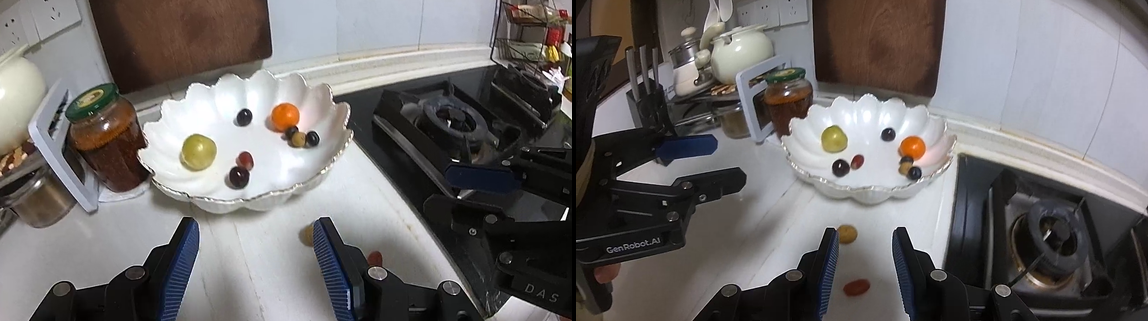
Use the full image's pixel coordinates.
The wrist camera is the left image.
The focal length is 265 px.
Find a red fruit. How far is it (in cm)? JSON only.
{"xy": [374, 256], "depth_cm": 23.7}
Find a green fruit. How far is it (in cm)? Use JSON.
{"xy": [198, 151], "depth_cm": 34.5}
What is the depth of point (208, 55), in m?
0.397
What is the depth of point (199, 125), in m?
0.428
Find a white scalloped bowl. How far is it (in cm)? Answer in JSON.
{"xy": [314, 181], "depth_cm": 26.0}
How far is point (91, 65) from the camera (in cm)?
36.9
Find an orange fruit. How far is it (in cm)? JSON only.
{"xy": [285, 116], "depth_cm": 39.0}
